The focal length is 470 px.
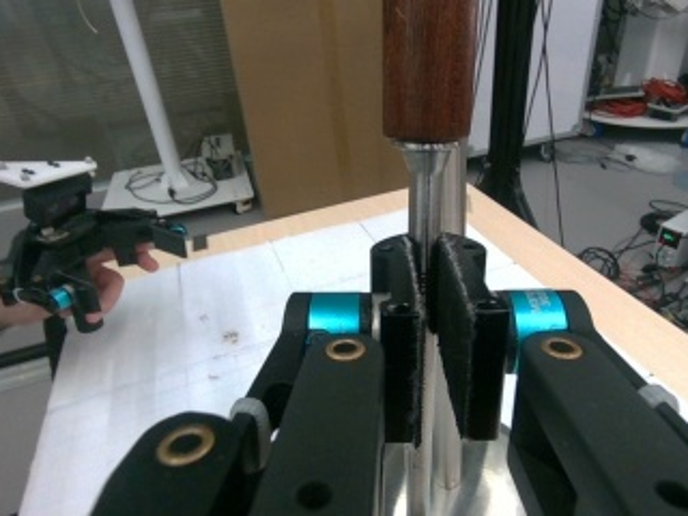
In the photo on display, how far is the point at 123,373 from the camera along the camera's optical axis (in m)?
0.47

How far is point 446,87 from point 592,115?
111.66 inches

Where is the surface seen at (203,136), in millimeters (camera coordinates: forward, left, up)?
(2492, 731, 635)

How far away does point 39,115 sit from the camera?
226.8 centimetres

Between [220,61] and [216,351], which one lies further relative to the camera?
[220,61]

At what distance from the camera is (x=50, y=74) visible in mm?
2205

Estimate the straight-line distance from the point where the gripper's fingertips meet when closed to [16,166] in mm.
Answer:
413

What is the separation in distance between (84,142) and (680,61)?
10.323 feet

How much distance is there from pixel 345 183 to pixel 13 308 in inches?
69.75

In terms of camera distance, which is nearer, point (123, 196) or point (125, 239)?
point (125, 239)

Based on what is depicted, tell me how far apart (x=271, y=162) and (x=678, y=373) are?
181.3cm

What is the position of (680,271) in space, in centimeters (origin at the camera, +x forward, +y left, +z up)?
(147.0, -111.8, -4.7)

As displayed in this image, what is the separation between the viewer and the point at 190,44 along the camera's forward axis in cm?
228.0

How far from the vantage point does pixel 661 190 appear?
1977 mm

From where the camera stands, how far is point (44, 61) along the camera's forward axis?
217.6cm

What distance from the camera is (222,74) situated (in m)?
2.38

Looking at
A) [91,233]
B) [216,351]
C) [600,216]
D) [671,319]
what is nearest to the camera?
[91,233]

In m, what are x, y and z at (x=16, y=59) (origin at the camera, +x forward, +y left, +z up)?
(2.143, 1.437, 0.876)

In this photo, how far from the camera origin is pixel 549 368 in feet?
0.20

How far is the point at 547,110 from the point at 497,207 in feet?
6.14

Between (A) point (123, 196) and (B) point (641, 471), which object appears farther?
(A) point (123, 196)

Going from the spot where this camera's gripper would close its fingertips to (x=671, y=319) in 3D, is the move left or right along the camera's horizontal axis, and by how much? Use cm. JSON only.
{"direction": "right", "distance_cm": 96.3}

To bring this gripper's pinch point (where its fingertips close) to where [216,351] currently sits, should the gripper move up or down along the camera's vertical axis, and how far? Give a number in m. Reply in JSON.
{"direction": "down", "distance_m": 0.088}

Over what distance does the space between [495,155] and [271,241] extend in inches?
40.93

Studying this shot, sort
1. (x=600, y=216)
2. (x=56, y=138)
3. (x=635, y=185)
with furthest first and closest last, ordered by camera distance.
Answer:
(x=56, y=138)
(x=635, y=185)
(x=600, y=216)

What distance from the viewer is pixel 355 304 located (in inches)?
3.42

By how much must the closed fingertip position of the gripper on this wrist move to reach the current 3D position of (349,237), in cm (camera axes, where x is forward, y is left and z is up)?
(52.9, 0.8, 3.4)
